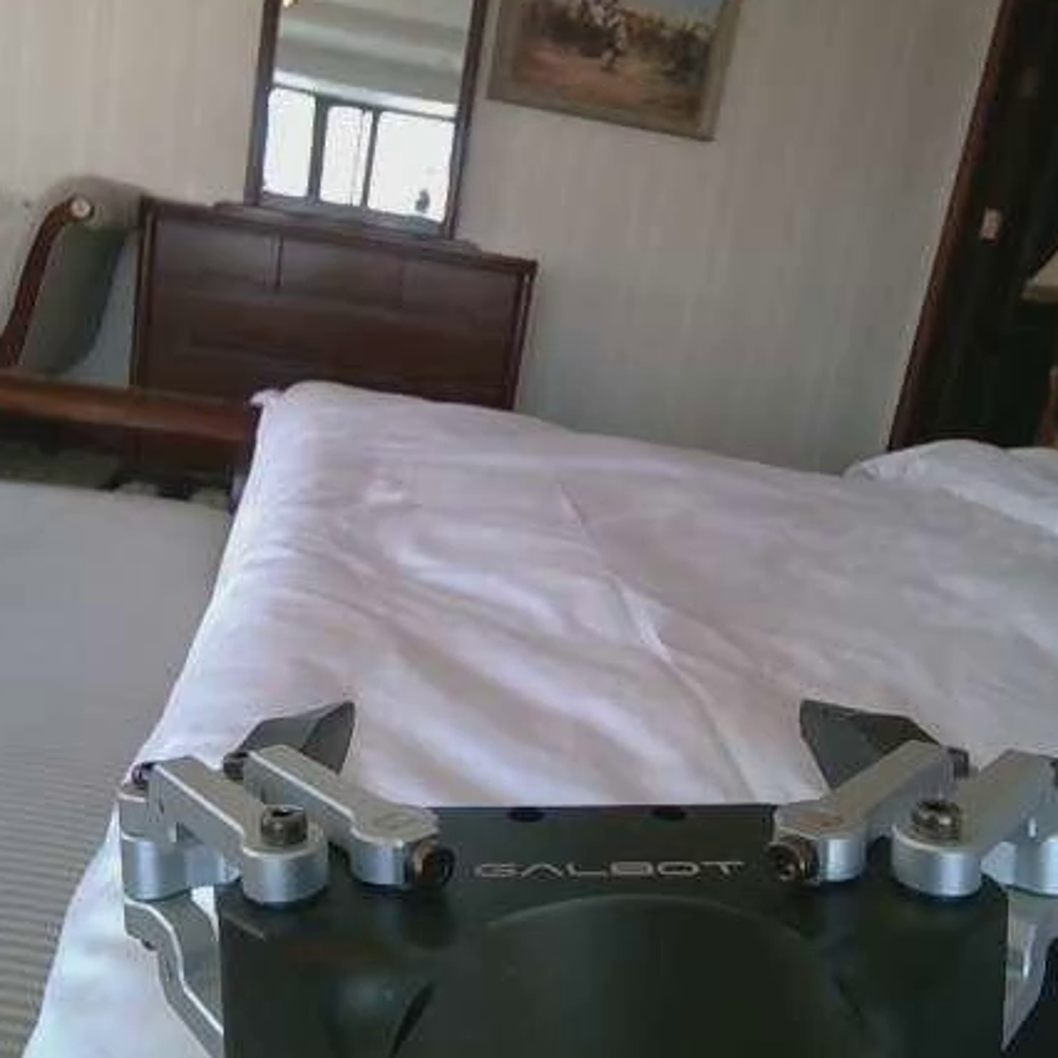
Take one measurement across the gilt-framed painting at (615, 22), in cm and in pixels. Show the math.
Real size ≈ 79.6 cm
Edge pixels: (501, 0), (730, 45)
Apparent size = √((730 − 501)² + (45 − 0)²) = 233 px
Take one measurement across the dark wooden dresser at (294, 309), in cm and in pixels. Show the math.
Real size ≈ 113.3 cm
Edge pixels: (138, 290), (522, 339)
Apparent size = √((522 − 138)² + (339 − 290)²) = 387 px
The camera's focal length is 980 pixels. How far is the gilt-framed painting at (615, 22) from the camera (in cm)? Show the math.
Depth = focal length × real size ÷ apparent size = 980 × 79.6 ÷ 233 = 334.8 cm
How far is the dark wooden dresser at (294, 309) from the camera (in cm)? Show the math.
Depth = focal length × real size ÷ apparent size = 980 × 113.3 ÷ 387 = 286.9 cm
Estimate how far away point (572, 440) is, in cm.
141.9
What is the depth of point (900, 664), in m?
0.75
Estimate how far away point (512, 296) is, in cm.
298.5
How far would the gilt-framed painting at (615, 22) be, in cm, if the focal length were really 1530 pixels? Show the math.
Depth = focal length × real size ÷ apparent size = 1530 × 79.6 ÷ 233 = 522.7 cm
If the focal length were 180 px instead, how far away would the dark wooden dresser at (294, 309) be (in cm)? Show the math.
Depth = focal length × real size ÷ apparent size = 180 × 113.3 ÷ 387 = 52.7 cm
